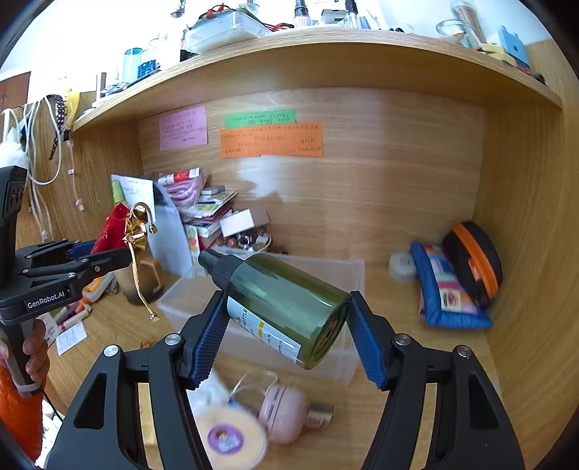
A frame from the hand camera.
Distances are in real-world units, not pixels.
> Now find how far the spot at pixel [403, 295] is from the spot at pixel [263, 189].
About 342 millimeters.
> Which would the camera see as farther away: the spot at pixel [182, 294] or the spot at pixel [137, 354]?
The spot at pixel [182, 294].
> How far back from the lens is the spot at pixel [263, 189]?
About 448 millimeters.
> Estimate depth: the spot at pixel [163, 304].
About 255 millimeters.
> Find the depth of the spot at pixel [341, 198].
About 414 millimeters.
